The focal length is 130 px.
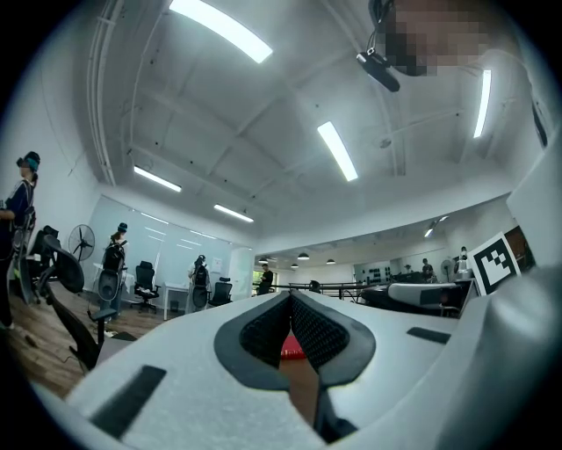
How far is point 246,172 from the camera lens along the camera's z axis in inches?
136.49

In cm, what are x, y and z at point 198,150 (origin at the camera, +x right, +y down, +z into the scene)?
(-215.5, -183.9, 268.6)

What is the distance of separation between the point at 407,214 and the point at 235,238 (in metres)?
5.197

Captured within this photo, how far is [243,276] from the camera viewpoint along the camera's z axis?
472.0 centimetres

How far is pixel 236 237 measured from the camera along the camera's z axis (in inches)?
187.66

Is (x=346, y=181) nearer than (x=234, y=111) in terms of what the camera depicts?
No

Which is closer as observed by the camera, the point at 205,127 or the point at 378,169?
the point at 205,127

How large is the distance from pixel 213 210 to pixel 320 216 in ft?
11.796

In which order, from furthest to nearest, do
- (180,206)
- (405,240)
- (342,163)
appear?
(405,240) > (180,206) > (342,163)

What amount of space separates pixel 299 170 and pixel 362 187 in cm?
175.3

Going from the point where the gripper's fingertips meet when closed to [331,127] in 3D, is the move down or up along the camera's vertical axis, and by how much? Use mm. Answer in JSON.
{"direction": "up", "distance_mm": 1298}

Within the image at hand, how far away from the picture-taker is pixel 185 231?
3.513 m

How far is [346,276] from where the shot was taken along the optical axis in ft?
18.901

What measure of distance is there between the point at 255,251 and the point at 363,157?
478.3 centimetres

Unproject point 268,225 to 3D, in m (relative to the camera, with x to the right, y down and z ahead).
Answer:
(-0.677, 0.017, 5.259)

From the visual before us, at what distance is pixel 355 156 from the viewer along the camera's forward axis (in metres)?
2.751

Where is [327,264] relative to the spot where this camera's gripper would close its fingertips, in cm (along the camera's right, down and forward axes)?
(210.0, 188.1, 613.8)

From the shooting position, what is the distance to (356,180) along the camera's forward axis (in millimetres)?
3402

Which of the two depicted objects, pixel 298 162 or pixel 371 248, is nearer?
pixel 298 162

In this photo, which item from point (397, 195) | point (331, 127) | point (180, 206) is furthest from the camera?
point (180, 206)

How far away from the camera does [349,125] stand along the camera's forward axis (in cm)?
209.2

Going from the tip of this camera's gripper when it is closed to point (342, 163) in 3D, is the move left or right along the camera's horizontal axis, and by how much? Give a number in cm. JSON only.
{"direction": "right", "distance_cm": 91.0}

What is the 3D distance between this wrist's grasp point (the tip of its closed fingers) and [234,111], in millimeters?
3048

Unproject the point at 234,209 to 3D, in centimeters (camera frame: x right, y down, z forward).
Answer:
(-194.4, -59.6, 492.2)

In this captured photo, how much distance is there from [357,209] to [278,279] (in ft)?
19.017

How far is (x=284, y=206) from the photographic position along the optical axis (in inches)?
192.72

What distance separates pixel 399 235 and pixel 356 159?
4840mm
